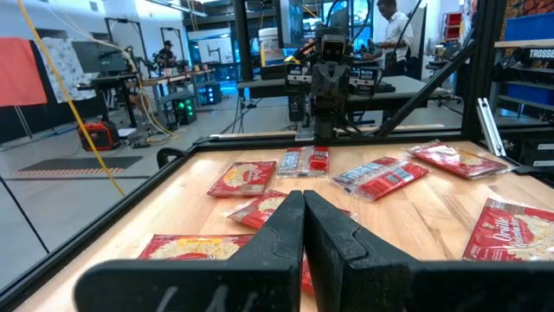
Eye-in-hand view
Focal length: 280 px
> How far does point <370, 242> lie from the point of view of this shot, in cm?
~6.6cm.
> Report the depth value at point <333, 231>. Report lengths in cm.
~7.2cm.
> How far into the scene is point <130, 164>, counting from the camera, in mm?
~3390mm.
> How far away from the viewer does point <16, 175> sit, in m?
~3.366m.
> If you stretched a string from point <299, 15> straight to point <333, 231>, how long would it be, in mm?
~1162mm.
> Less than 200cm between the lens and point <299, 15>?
Yes.
